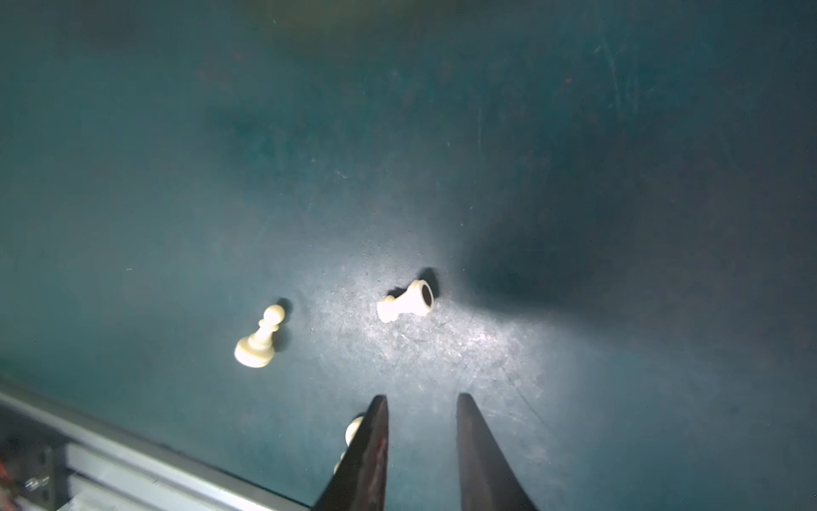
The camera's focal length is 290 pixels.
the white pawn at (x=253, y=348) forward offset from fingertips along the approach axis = 6.7 cm
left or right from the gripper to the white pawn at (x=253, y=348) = Left
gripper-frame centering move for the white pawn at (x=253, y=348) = 9.8 cm to the left; 3.9 cm down
